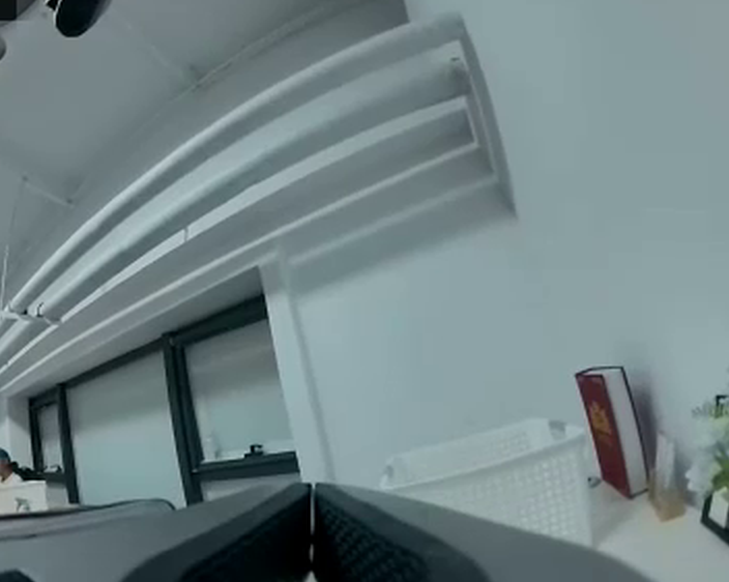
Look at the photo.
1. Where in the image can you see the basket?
column 506, row 475
